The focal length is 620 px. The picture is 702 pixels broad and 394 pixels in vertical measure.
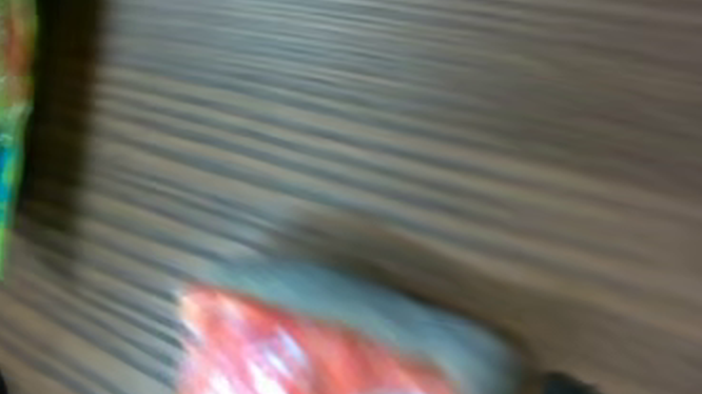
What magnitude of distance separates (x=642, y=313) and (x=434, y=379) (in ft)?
0.146

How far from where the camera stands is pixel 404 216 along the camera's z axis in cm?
14.9

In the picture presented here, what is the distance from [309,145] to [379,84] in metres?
0.024

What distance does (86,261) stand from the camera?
0.647 ft

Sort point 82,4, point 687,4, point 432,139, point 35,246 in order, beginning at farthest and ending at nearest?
point 35,246 → point 82,4 → point 432,139 → point 687,4

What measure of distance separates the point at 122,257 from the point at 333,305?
8.4 cm

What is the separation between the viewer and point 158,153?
0.176m

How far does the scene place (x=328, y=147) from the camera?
0.505 ft

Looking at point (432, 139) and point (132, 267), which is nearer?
point (432, 139)

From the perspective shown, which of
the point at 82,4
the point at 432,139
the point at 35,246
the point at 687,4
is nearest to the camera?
the point at 687,4

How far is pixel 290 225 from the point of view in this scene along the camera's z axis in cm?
16.2

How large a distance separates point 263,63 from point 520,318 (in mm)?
86

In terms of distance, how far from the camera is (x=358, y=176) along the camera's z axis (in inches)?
5.98

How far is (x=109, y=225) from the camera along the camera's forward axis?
0.189m

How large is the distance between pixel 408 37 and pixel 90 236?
12.2cm

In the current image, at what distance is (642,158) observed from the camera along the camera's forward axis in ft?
0.418

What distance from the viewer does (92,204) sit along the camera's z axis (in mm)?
191

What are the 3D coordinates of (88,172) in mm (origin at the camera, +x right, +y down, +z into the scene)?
(-84, -8, 190)

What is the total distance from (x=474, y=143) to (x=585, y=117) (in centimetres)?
2.2

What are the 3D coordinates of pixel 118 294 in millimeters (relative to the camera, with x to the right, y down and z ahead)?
(-75, 32, 193)

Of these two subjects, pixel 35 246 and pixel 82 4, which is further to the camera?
pixel 35 246

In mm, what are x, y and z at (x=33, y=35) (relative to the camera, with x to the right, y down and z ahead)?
(-93, -47, 168)
